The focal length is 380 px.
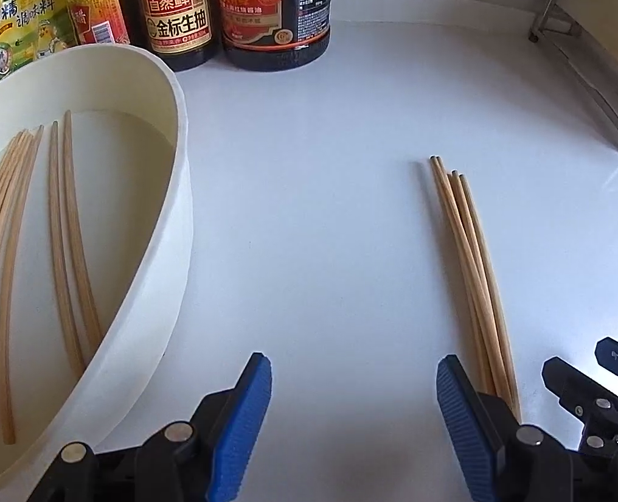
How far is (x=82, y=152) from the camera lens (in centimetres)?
22.5

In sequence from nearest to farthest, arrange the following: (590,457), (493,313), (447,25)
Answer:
(590,457) → (493,313) → (447,25)

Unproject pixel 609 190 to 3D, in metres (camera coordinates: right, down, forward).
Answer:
(0.262, -0.058, 0.248)

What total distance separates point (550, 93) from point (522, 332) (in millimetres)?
282

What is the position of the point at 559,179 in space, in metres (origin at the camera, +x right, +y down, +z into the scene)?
(0.200, -0.061, 0.249)

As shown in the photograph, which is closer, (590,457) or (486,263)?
(590,457)

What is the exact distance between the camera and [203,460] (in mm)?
72

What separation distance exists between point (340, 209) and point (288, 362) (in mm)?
99

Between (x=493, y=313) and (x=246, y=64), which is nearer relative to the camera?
(x=493, y=313)

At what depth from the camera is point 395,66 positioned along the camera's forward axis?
31.1cm

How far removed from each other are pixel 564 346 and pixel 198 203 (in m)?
0.249

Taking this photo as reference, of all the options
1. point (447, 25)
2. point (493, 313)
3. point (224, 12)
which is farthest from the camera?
point (447, 25)

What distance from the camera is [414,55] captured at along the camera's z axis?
0.323 m

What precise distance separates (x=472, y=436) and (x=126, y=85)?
0.271 meters

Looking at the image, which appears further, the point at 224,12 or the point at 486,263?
the point at 224,12

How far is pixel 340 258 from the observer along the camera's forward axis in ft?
0.700

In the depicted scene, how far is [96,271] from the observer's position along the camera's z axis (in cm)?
18.2

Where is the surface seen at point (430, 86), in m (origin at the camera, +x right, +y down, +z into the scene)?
(0.104, -0.148, 0.297)

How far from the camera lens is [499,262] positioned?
213 mm

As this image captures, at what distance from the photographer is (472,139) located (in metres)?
0.265

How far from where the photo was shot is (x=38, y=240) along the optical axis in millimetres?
192

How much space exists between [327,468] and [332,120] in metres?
0.232

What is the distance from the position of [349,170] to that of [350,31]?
20.0cm
